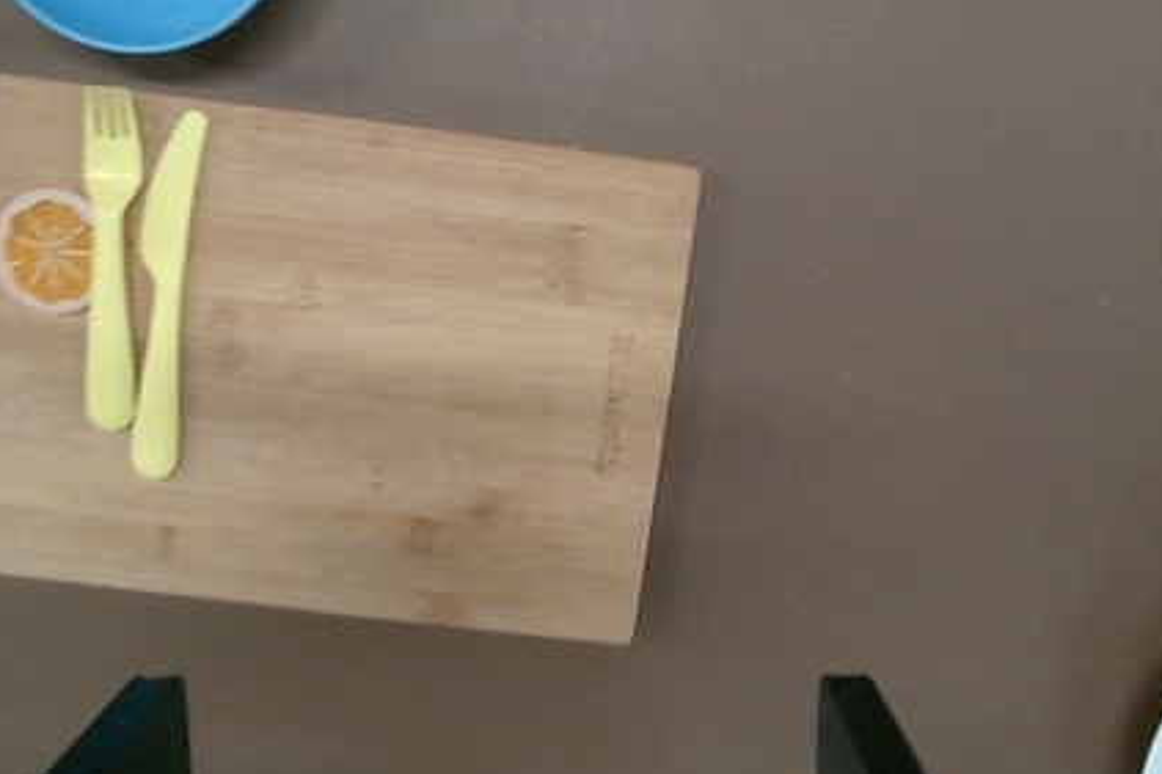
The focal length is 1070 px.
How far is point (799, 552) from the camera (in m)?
0.542
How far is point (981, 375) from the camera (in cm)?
53.4
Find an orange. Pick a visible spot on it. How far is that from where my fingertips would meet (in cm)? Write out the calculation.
Where the fingertips would meet: at (506, 698), depth ~ 16.4 cm
Orange: at (42, 241), depth ~ 49.0 cm
Ahead = object depth - fingertip depth = 49.0 - 16.4 = 32.6 cm
Right of the fingertips ~ -23.5 cm
Down from the fingertips ~ -8.7 cm
Total distance = sqrt(ahead**2 + right**2 + down**2) = sqrt(32.6**2 + (-23.5)**2 + (-8.7)**2) = 41.1 cm
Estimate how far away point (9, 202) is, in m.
0.490
